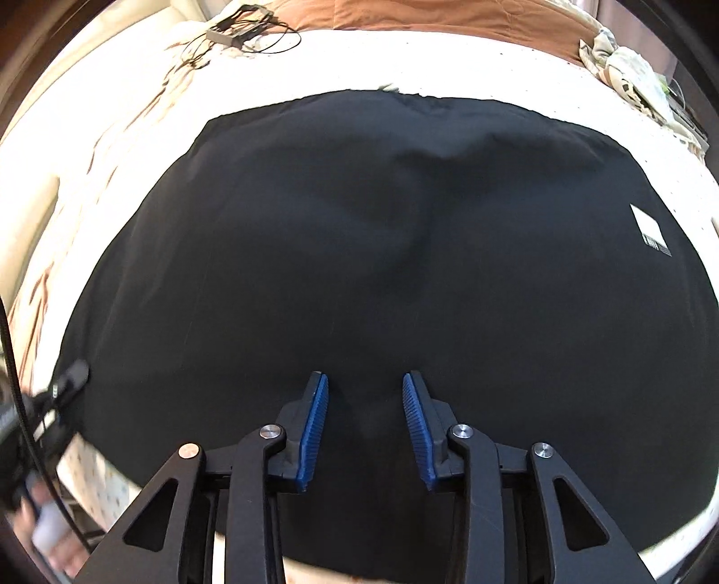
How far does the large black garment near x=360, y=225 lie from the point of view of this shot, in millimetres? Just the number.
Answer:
139
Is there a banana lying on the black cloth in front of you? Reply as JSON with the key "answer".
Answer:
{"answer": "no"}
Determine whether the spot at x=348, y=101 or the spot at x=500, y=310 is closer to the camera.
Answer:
spot at x=500, y=310
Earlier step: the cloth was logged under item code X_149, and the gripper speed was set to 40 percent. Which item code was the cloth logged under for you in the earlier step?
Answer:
Item code X_149
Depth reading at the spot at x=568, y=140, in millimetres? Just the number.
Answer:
143
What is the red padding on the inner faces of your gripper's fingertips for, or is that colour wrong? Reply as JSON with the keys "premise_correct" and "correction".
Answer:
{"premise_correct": false, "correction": "The padding on the fingertips is blue, not red."}
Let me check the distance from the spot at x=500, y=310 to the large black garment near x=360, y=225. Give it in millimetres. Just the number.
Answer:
82
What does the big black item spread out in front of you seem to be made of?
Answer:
It seems to be made of fabric.
